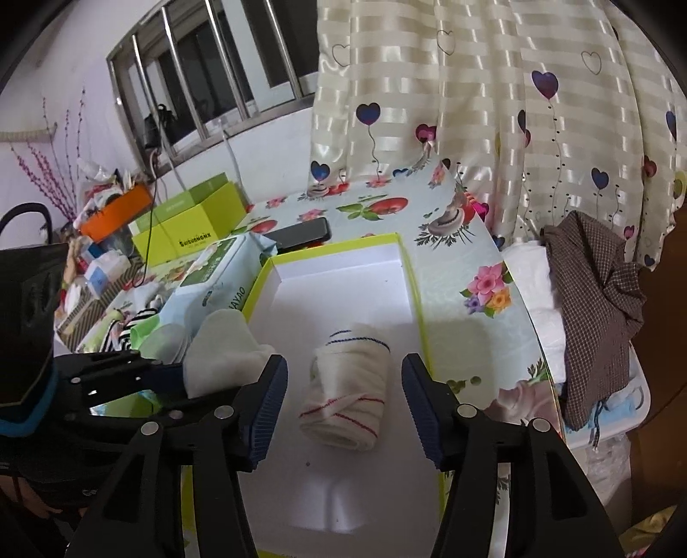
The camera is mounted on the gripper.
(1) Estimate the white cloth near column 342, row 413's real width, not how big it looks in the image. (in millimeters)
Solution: 44 mm.
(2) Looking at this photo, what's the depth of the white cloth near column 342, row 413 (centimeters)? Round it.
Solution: 13 cm.
